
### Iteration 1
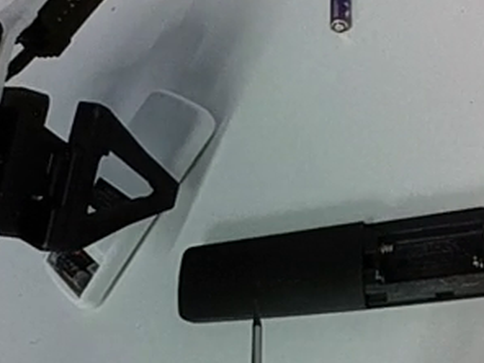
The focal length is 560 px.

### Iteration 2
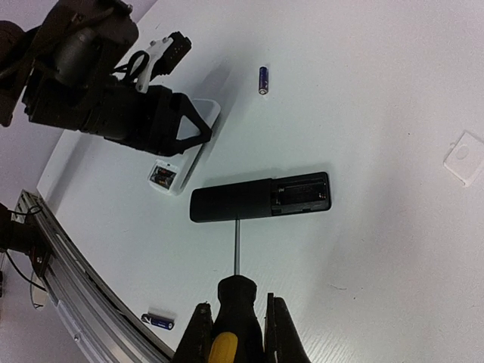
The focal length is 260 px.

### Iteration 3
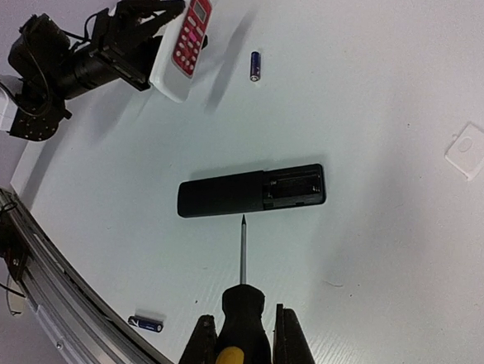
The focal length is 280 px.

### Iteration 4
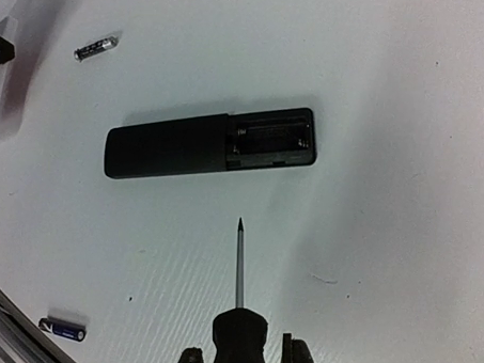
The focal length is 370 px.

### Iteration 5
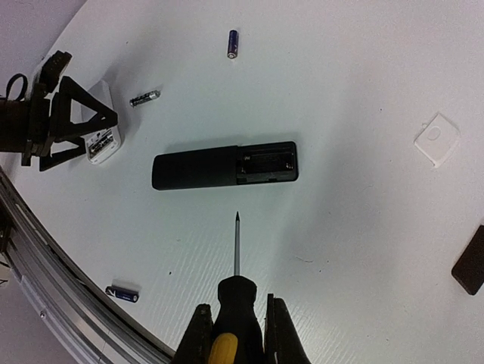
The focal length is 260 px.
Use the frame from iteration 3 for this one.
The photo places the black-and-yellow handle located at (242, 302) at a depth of 9.8 centimeters.
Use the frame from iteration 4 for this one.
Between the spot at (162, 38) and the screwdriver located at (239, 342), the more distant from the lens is the spot at (162, 38).
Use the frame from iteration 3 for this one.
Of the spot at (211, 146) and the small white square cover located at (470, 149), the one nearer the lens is the small white square cover located at (470, 149).
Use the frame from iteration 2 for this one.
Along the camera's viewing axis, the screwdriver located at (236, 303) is 9.2 centimeters out.
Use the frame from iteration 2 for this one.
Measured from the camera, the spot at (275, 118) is 29.5 centimeters away.
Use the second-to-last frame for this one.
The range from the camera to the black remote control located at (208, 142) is 23.7 centimeters.
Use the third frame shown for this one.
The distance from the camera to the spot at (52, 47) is 24.8 centimeters.
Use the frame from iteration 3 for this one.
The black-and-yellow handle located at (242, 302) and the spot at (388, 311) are 16.5 centimeters apart.
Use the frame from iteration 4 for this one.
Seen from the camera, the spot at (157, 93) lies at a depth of 27.2 centimeters.
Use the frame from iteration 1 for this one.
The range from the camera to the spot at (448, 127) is 25.1 centimeters.
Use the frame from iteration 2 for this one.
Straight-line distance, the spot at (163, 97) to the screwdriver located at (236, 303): 20.1 centimeters.
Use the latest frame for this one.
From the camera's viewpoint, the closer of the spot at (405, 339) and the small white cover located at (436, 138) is the spot at (405, 339).
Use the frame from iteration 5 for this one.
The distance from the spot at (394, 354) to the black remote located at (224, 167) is 24.0 centimeters.
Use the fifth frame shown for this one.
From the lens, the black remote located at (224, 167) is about 24.5 centimeters away.
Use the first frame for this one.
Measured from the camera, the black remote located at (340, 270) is 23.4 centimeters away.
